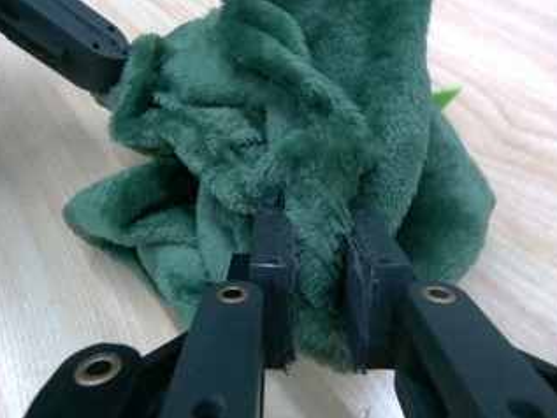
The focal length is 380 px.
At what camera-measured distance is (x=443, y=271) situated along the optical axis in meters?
0.104

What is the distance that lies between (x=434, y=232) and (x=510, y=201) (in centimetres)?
7.4

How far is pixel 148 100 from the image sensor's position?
0.141 meters

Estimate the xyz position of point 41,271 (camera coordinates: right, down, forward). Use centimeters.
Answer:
(-10.7, 2.8, 17.2)

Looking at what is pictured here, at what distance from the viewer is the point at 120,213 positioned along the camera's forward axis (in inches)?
5.24

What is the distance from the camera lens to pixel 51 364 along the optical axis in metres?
0.148

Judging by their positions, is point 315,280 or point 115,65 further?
point 115,65

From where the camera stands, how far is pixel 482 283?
0.143 metres

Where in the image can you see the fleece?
(303, 113)

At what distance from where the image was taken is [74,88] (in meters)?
0.245

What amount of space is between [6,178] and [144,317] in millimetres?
126

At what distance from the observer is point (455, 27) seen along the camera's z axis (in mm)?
227

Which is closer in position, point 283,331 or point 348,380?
point 283,331

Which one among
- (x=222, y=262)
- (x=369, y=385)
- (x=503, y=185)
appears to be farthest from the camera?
(x=503, y=185)

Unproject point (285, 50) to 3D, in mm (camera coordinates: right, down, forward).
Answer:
(2, -42, 101)

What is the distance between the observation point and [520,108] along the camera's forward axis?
0.187 m

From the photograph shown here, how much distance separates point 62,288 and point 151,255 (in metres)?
0.057

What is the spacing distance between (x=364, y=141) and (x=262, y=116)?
3.4 centimetres
